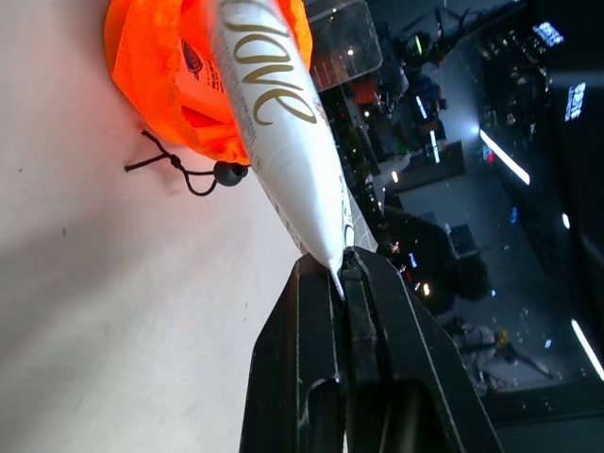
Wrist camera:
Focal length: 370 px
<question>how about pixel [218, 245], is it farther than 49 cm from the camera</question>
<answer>No.</answer>
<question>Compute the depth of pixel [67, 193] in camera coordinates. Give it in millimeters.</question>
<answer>155</answer>
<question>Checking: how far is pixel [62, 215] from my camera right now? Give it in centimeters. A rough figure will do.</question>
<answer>15</answer>
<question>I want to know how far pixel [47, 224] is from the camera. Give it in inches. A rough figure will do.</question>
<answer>6</answer>
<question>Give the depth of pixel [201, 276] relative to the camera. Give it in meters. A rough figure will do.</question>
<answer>0.23</answer>
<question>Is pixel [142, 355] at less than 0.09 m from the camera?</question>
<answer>No.</answer>
